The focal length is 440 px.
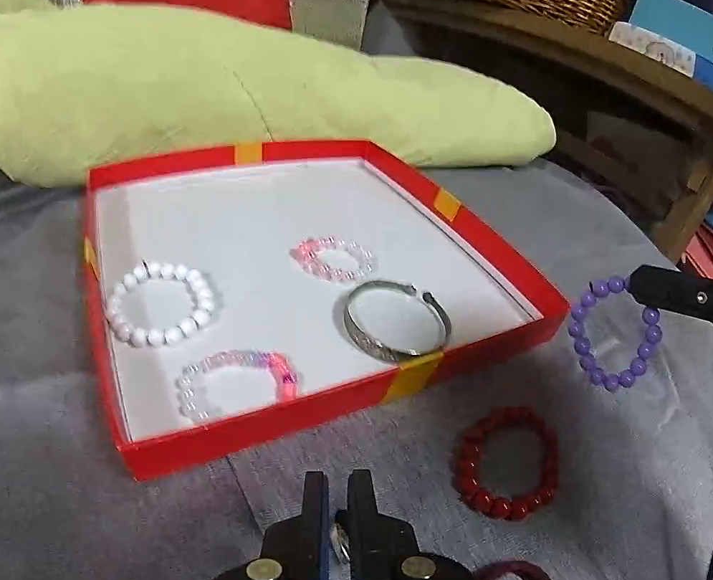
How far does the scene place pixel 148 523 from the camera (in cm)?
14.0

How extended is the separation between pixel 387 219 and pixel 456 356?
0.163m

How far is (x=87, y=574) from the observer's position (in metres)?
0.116

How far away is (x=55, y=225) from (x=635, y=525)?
0.445 metres

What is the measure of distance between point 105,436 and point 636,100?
74.1 centimetres

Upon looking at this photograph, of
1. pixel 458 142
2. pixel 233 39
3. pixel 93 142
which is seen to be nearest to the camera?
pixel 93 142

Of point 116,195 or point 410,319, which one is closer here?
point 410,319

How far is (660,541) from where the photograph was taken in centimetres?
17.0

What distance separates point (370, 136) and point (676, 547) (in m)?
0.428

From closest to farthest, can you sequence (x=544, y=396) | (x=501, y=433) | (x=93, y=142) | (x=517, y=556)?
(x=517, y=556) → (x=501, y=433) → (x=544, y=396) → (x=93, y=142)

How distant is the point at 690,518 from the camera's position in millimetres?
185

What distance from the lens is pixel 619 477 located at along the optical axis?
0.651 feet

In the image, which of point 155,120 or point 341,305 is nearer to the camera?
point 341,305

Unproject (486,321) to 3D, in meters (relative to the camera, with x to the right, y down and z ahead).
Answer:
(0.082, 0.018, 0.270)

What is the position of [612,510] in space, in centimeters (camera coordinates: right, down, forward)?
(13.8, 10.8, 18.1)

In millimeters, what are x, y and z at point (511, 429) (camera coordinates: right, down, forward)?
(82, 69, 210)

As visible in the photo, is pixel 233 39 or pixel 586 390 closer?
pixel 586 390

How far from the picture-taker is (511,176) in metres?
0.541

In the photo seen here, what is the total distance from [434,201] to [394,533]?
0.308m

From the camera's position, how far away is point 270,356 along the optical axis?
212 millimetres

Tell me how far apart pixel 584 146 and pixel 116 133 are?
0.858 meters

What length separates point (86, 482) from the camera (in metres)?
0.147

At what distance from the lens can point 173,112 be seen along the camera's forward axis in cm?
33.2
